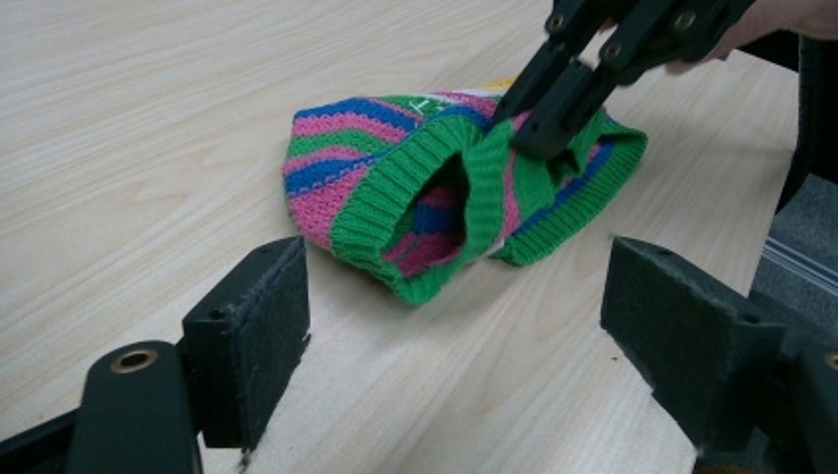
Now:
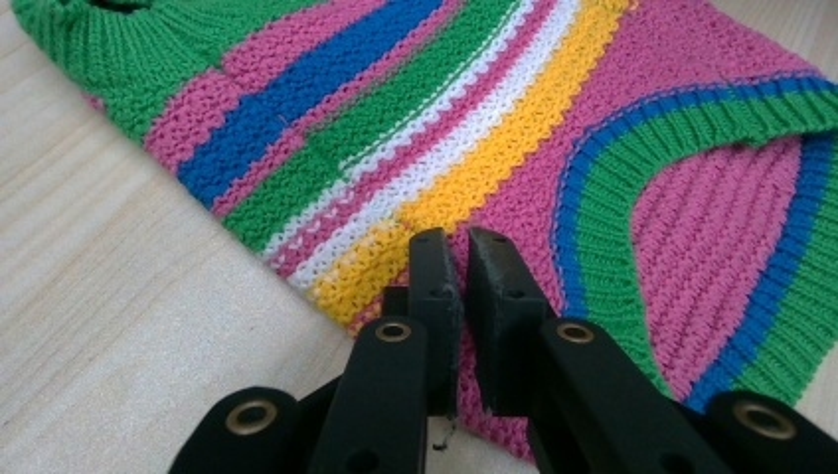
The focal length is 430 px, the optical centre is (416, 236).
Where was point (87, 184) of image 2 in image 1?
[213, 93]
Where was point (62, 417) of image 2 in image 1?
[180, 157]
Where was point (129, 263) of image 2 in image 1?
[223, 118]
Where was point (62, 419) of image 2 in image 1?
[180, 158]
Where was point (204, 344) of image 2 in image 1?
[248, 147]
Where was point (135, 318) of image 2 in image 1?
[220, 134]
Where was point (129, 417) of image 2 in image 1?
[208, 162]
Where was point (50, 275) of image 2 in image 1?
[188, 117]
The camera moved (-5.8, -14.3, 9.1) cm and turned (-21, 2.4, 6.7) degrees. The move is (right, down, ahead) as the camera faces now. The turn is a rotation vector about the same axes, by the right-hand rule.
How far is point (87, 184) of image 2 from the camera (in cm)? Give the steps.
In image 1: (213, 93)
Lens distortion: small
With the camera's turn undone = (213, 93) rotated by (21, -2.4, -6.7) degrees = (113, -88)
Shift in y = -88 - 184 = -272 px
Pixels from centre = -88 - 236 = -324 px
Depth = (focal length * move down - pixels from centre * move ahead) / shift = (430 * (-14.3) - (-324) * 9.1) / (-272) = (-6149 - (-2948.4)) / (-272) = -3200.6 / (-272) = 11.8 cm
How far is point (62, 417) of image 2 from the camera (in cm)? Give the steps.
In image 1: (180, 157)
Lens distortion: small
With the camera's turn undone = (180, 157) rotated by (21, -2.4, -6.7) degrees = (101, 6)
Shift in y = 6 - 417 = -411 px
Pixels from centre = 6 - 236 = -230 px
Depth = (focal length * move down - pixels from centre * move ahead) / shift = (430 * (-14.3) - (-230) * 9.1) / (-411) = (-6149 - (-2093)) / (-411) = -4056 / (-411) = 9.9 cm
